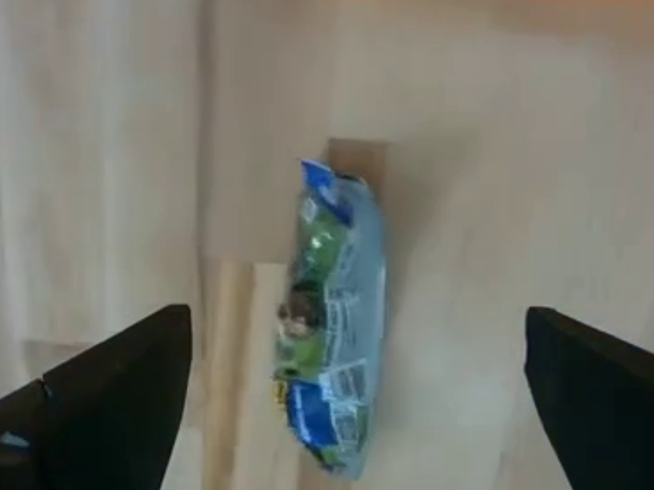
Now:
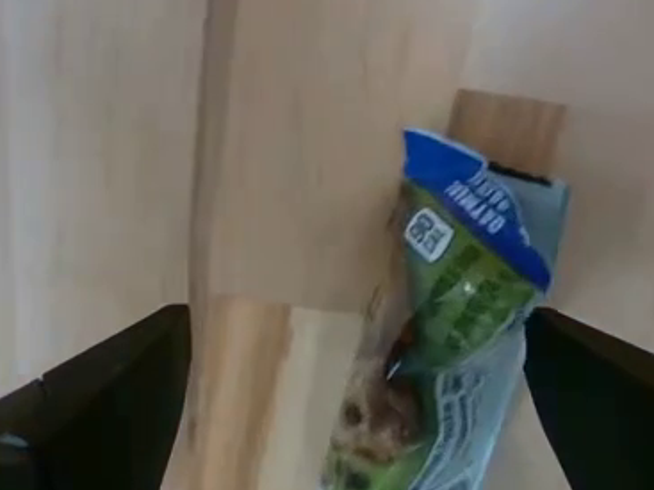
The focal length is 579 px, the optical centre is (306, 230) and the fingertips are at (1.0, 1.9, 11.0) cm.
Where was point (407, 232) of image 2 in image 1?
[302, 211]
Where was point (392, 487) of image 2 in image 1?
[309, 356]
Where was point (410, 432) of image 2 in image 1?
[313, 320]
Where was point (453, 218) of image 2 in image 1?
[319, 201]
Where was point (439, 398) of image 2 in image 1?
[326, 300]
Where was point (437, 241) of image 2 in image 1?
[312, 213]
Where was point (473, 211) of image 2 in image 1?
[327, 196]
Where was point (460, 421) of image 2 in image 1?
[340, 314]
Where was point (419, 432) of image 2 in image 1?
[318, 320]
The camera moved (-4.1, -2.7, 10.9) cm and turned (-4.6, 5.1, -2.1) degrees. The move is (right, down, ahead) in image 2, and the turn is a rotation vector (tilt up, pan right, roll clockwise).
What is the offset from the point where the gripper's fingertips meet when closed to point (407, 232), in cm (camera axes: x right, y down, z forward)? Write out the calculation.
Match in image 1: (302, 211)
Lens distortion: small
With the camera's turn undone = (302, 211) rotated by (4.6, -5.1, 2.1) degrees = (252, 163)
Disparity in x = 252 − 407 = -155 px
Pixels from centre = 252 − 306 = -54 px
Depth = (focal length × move right − pixels from centre × move ahead) ÷ disparity = (579 × (-4.1) − (-54) × 10.9) ÷ (-155) = (-2373.9 − (-588.6)) ÷ (-155) = -1785.3 ÷ (-155) = 11.5 cm
Right of the camera = (x − centre x) × depth ÷ focal length = (407 − 306) × 11.5 ÷ 579 = 2.0 cm
Down from the camera = (y − centre y) × depth ÷ focal length = (232 − 230) × 11.5 ÷ 579 = 0.0 cm
From the fingertips = (right, down, depth) − fingertips = (2.0, 0.0, 11.5) − (1.0, 1.9, 11.0) = (1.0, -1.9, 0.5) cm
Is that point where the fingertips would close? maybe
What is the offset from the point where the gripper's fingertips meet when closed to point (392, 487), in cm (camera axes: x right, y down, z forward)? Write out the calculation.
Match in image 1: (309, 356)
Lens distortion: small
With the camera's turn undone = (309, 356) rotated by (4.6, -5.1, 2.1) degrees = (254, 307)
Disparity in y = 307 − 487 = -180 px
Pixels from centre = 307 − 230 = 77 px
Depth = (focal length × move down − pixels from centre × move ahead) ÷ disparity = (579 × (-2.7) − 77 × 10.9) ÷ (-180) = (-1563.3 − 839.3) ÷ (-180) = -2402.6 ÷ (-180) = 13.3 cm
Right of the camera = (x − centre x) × depth ÷ focal length = (392 − 306) × 13.3 ÷ 579 = 2.0 cm
Down from the camera = (y − centre y) × depth ÷ focal length = (487 − 230) × 13.3 ÷ 579 = 5.9 cm
From the fingertips = (right, down, depth) − fingertips = (2.0, 5.9, 13.3) − (1.0, 1.9, 11.0) = (1.0, 4.0, 2.3) cm
Is that point where the fingertips would close? no
